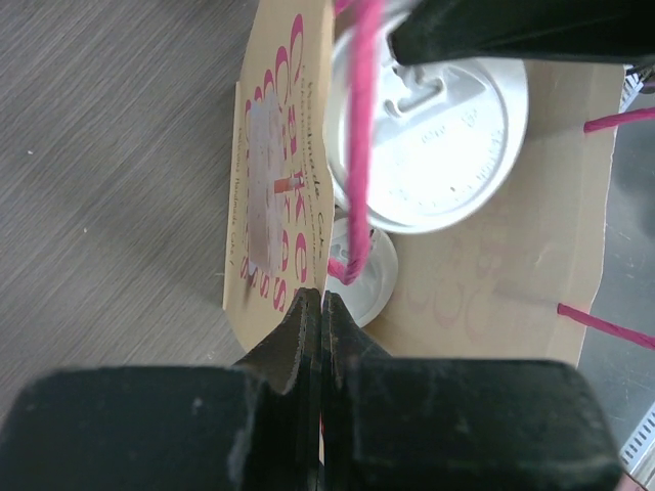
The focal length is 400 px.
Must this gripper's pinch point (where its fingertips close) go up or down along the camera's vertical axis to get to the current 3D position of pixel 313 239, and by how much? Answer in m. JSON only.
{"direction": "up", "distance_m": 0.021}

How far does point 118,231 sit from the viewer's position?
34.4cm

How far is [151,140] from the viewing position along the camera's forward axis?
34.5 cm

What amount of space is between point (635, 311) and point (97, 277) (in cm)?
63.9

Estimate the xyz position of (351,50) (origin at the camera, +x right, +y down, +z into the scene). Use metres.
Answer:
(0.008, -0.068, 0.137)

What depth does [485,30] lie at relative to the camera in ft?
0.41

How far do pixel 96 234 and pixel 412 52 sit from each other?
1.018ft

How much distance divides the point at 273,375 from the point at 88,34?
14.52 inches

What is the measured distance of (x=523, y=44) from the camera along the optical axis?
0.13 metres

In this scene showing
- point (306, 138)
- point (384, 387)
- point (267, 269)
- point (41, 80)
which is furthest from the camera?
point (41, 80)

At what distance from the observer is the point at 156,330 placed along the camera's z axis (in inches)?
14.23

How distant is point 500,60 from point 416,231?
7.1 cm

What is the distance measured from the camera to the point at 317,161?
0.13 metres

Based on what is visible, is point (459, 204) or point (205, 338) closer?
point (459, 204)

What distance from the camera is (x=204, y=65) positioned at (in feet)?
1.15

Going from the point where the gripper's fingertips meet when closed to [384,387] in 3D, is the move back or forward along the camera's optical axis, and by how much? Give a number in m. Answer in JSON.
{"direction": "back", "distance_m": 0.116}

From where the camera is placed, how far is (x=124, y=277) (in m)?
0.35

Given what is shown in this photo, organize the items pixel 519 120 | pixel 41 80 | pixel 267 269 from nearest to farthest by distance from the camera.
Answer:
1. pixel 519 120
2. pixel 267 269
3. pixel 41 80

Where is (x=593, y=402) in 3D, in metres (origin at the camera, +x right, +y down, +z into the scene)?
(0.022, 0.013, 0.033)

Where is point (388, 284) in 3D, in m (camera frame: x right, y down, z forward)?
(0.050, 0.031, 0.336)

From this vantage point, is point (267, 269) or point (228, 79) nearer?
point (267, 269)

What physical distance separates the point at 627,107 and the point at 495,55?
0.49 meters

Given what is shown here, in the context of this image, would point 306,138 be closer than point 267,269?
Yes

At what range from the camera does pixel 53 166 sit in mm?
326

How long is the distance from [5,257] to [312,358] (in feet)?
1.16

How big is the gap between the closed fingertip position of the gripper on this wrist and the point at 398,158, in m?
0.06

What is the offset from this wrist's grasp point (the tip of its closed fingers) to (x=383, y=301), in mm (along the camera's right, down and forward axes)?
(50, 27, 190)
